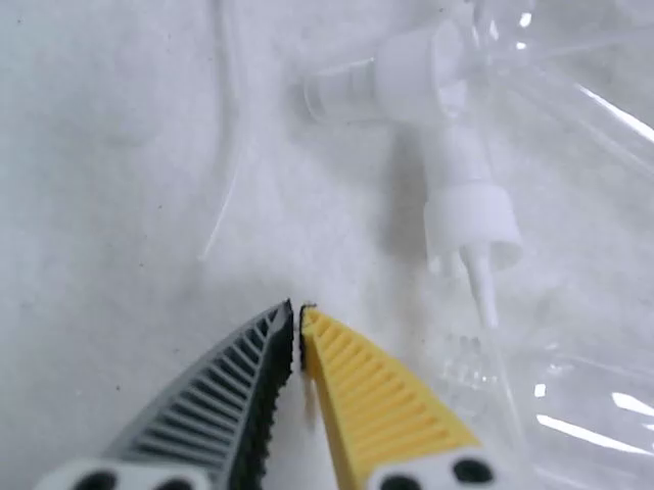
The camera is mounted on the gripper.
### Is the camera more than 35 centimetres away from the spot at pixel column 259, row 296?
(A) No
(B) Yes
(A) No

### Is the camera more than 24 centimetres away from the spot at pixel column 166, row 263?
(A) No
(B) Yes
(A) No

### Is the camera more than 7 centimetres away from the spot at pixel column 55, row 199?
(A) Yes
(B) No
(A) Yes

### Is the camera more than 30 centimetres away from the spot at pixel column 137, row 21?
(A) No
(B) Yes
(A) No

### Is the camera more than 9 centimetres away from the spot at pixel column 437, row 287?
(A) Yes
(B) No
(A) Yes

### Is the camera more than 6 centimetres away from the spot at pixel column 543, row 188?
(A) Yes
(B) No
(A) Yes

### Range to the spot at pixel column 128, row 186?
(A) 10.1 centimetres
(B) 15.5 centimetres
(B) 15.5 centimetres

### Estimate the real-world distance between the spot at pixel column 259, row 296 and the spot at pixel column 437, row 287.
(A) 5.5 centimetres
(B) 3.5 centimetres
(A) 5.5 centimetres

